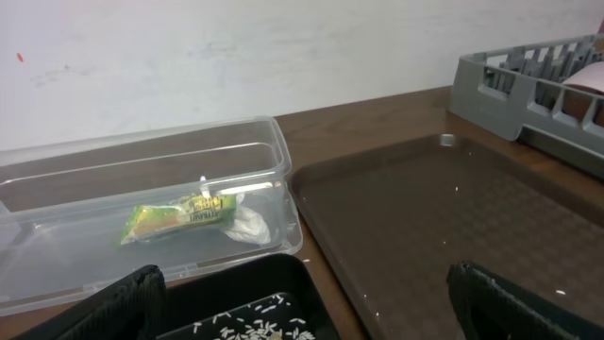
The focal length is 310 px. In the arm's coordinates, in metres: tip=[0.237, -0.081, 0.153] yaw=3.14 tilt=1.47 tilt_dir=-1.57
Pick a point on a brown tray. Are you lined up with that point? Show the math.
Brown tray: pixel (416, 206)
Where the gripper would land, going straight down: below the image
Offset right in the image ~ 0.129 m
Offset up in the image ~ 0.223 m
Image right, in the arm's axes = (cos(yaw), sin(yaw)) = (cos(3.14), sin(3.14)) = (-1.000, 0.002)
Image up, in the arm's axes = (-sin(yaw), cos(yaw)) = (-0.002, -1.000)
Move = offset right * image right + offset up * image up = 0.129 * (-1.000, 0.002) + 0.223 * (-0.002, -1.000) = (-0.129, -0.223) m
New position = tip + move = (0.237, -0.081) + (-0.129, -0.223) = (0.108, -0.304) m
Length of the move = sqrt((-0.129)**2 + (-0.223)**2) = 0.258 m
Lined up (within 0.02 m)? 0.258 >= 0.02, so no
